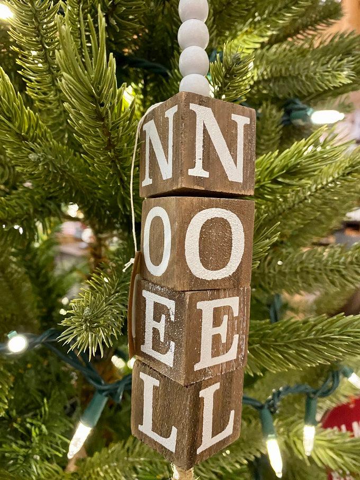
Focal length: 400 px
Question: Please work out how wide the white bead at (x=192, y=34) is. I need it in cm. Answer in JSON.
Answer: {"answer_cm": 1.3}

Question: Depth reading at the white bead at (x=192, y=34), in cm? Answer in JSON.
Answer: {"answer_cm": 17.2}

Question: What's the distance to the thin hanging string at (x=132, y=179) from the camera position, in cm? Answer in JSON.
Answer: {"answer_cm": 18.1}

